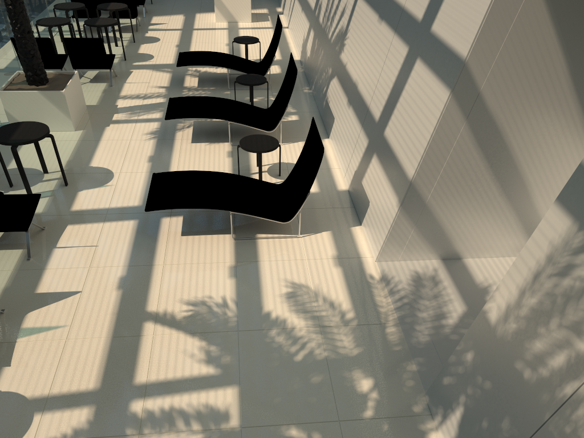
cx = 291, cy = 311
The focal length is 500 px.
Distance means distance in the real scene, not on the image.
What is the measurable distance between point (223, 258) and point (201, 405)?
211 centimetres

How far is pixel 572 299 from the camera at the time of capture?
9.54 feet

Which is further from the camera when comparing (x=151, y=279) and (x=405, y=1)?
(x=405, y=1)

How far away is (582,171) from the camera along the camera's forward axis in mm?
2954

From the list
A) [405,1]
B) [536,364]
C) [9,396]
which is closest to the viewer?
[536,364]

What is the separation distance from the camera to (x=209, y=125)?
862cm

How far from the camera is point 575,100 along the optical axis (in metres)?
4.76

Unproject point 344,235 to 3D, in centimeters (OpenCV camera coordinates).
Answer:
(65, -95, 623)

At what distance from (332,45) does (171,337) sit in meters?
6.69

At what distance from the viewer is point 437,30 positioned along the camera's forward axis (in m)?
4.97

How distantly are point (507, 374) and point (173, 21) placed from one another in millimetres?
14222

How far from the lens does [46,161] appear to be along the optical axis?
7.45m

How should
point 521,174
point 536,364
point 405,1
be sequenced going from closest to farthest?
point 536,364, point 521,174, point 405,1

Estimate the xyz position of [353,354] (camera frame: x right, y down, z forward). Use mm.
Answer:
(591, 410, 4747)

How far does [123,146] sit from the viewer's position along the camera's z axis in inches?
311

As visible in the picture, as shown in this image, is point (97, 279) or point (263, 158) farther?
point (263, 158)

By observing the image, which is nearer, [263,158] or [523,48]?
[523,48]

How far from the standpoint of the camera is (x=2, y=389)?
4.31 meters

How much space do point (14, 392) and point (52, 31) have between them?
38.0 feet

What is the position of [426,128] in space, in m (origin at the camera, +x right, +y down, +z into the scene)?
(1.34, -1.82, 4.95)

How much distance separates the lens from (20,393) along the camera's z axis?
14.1ft

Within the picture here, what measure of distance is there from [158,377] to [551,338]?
10.4ft

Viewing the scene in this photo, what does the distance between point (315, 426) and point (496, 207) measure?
3247mm
